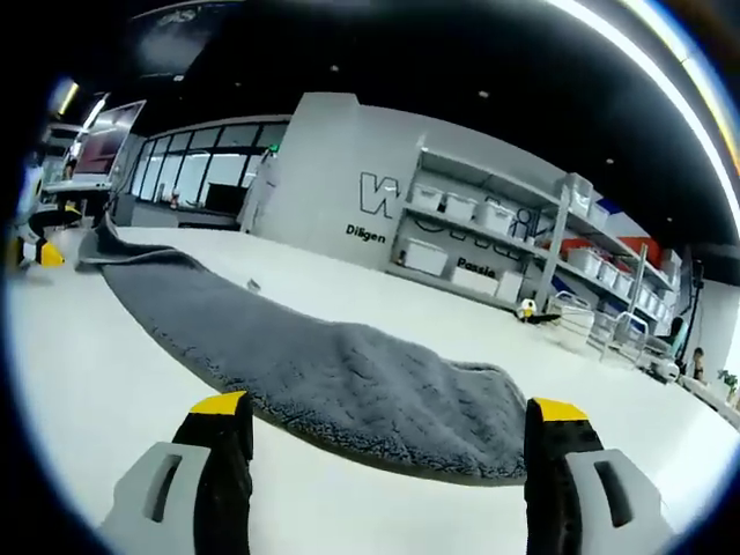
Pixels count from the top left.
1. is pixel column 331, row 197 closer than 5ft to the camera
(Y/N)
N
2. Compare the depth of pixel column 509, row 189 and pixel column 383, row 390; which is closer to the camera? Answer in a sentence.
Of pixel column 509, row 189 and pixel column 383, row 390, nearest the camera position is pixel column 383, row 390.
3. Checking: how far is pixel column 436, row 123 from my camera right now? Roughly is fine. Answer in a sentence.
Along the camera's viewing axis, pixel column 436, row 123 is 8ft out.
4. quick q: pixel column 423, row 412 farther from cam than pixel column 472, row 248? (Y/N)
N
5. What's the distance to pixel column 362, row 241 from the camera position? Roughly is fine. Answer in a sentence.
From the viewpoint of this photo, pixel column 362, row 241 is 9ft away.
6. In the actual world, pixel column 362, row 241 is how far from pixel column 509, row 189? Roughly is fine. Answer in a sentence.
In the real scene, pixel column 362, row 241 and pixel column 509, row 189 are separated by 6ft, point to point.
